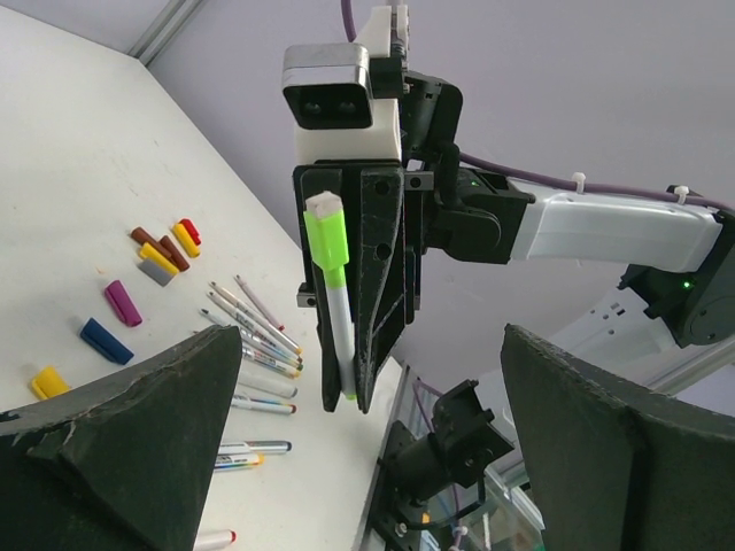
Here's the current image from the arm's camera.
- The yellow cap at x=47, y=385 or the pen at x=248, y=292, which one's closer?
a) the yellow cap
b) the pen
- a
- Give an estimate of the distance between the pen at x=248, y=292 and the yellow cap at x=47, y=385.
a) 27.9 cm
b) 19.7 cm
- a
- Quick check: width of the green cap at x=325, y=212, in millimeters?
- 15 mm.
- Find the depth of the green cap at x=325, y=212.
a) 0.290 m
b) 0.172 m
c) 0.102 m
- b
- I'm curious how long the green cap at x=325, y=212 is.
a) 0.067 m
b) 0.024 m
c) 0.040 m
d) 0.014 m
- c
